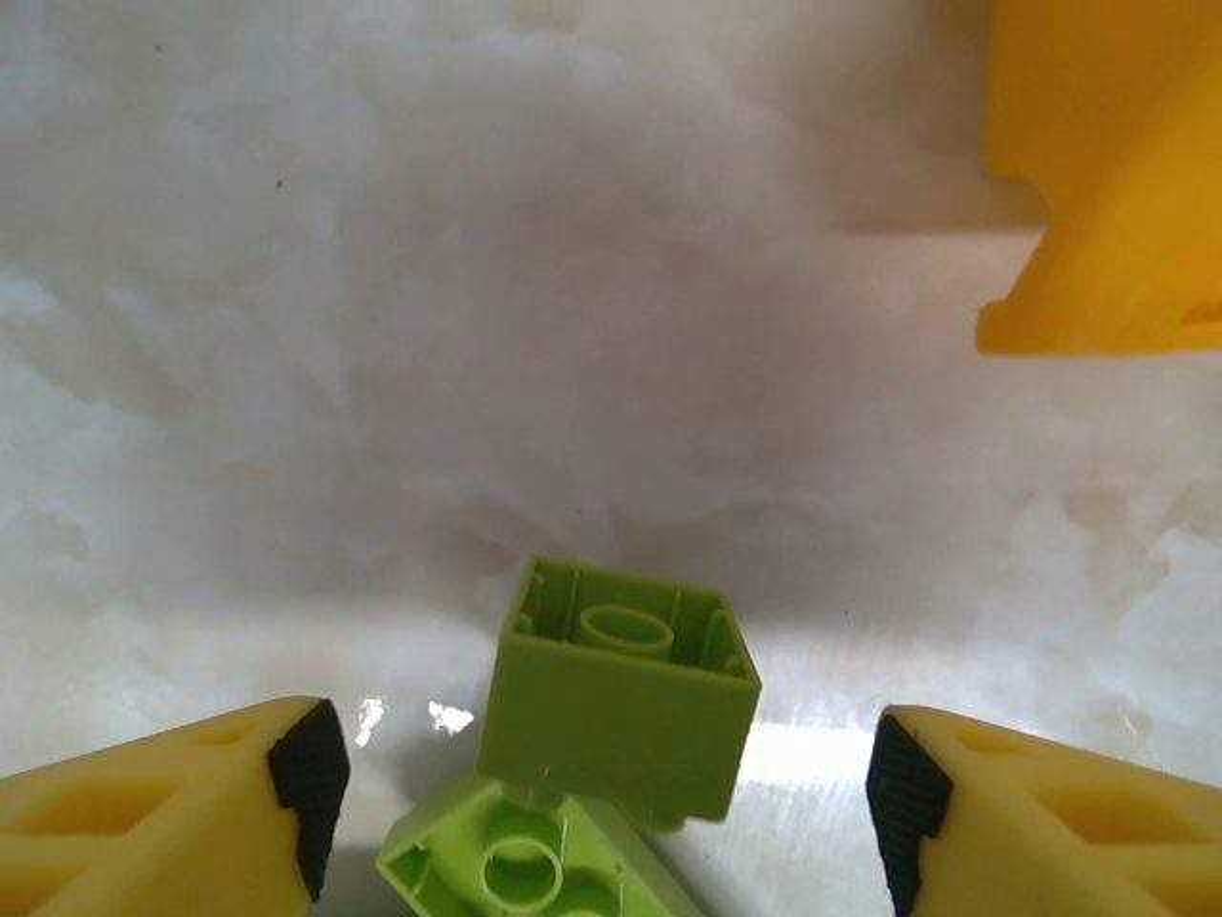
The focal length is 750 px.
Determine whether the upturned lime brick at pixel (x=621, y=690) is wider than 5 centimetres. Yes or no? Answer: No.
